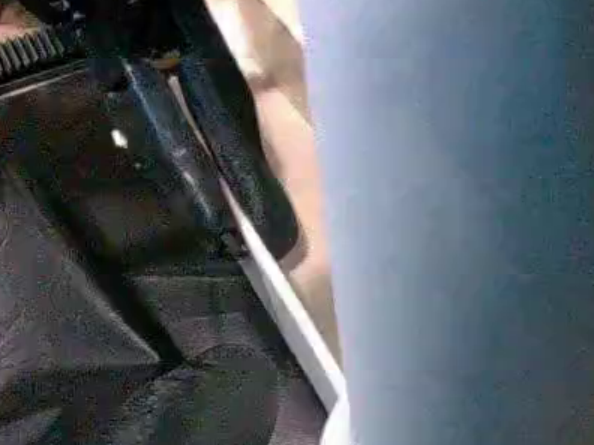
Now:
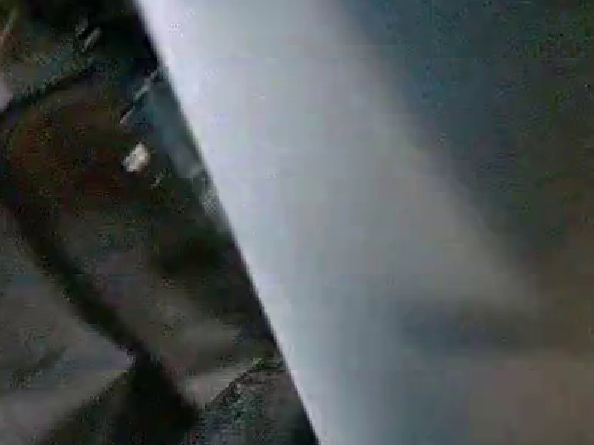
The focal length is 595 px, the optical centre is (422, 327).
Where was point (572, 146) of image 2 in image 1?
on the gripper
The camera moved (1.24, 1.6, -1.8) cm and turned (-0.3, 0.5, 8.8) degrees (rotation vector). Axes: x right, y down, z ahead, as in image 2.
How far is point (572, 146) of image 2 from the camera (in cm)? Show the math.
In image 1: it moves with the camera, so can't triangulate
Depth by eye ≈ 3.9 cm
